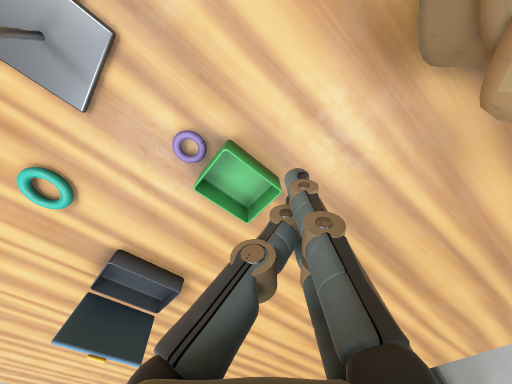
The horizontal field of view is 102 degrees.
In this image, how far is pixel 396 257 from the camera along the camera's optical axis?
418 millimetres

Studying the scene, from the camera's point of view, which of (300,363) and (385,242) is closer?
(385,242)

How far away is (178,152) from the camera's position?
288mm

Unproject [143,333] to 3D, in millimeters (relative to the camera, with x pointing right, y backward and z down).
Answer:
(-228, -419, 287)

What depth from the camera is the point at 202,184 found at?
307 millimetres

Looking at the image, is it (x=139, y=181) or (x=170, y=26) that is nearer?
(x=170, y=26)

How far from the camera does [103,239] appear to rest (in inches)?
15.50

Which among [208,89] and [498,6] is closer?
[498,6]

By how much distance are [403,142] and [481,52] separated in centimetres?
11.9

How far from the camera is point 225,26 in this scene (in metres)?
0.223

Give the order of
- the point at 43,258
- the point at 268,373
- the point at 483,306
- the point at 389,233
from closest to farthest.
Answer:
1. the point at 389,233
2. the point at 43,258
3. the point at 483,306
4. the point at 268,373

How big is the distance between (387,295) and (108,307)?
0.613m

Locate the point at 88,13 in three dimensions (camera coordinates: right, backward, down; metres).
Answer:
(-0.172, -0.212, -0.183)

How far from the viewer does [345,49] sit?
0.767 feet

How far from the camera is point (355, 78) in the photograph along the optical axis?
0.249 meters

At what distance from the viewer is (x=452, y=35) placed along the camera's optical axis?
0.193 meters

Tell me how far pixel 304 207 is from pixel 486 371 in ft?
7.371

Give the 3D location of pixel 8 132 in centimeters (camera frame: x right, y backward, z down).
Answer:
(-34.1, -28.5, -8.2)

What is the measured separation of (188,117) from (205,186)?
9.8cm

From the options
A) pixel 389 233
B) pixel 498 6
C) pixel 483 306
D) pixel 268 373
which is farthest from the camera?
pixel 268 373

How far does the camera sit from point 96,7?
21.5cm

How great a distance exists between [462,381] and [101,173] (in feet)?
7.666

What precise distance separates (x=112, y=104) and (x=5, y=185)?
0.812 feet
